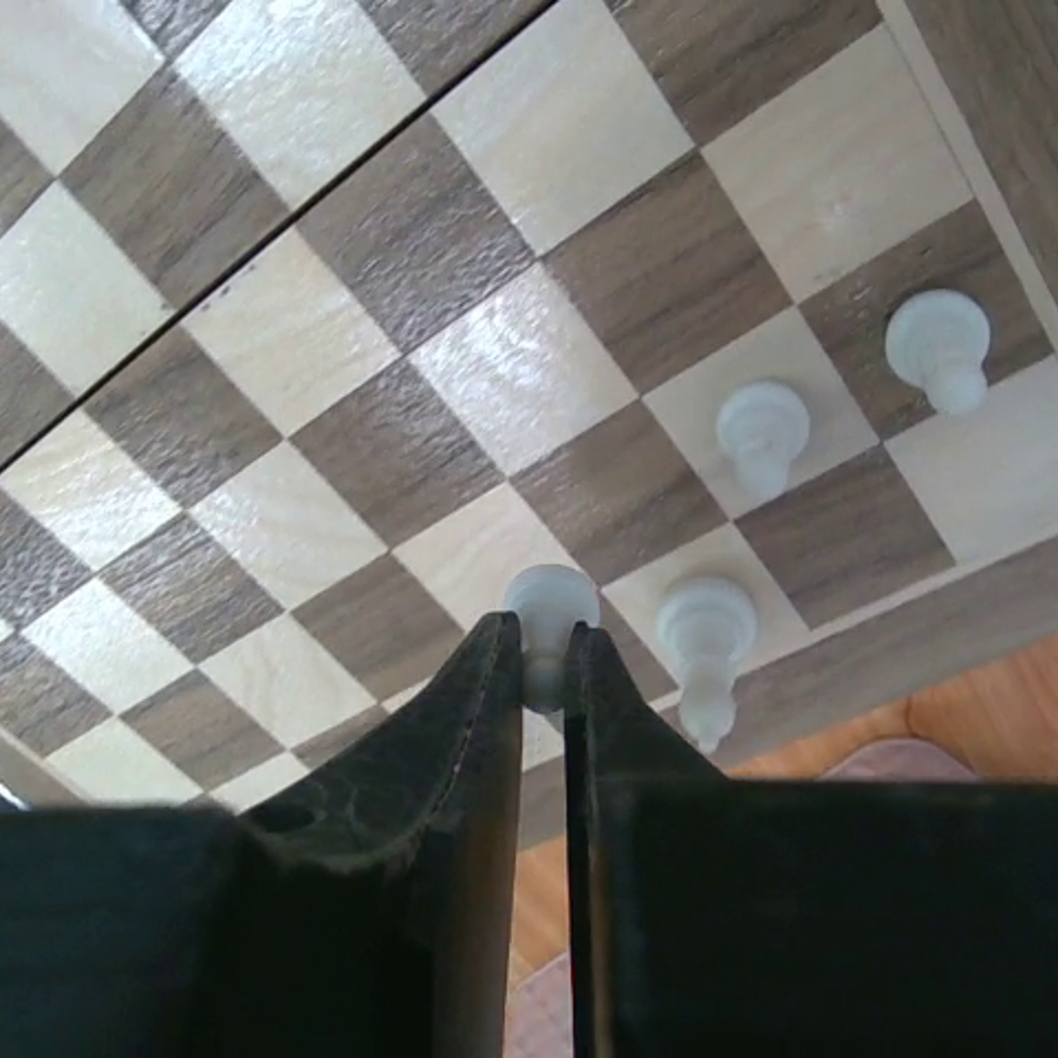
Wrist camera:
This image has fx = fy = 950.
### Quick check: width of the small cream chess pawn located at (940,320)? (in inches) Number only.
0.6

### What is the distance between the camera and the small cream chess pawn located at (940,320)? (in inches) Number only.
5.8

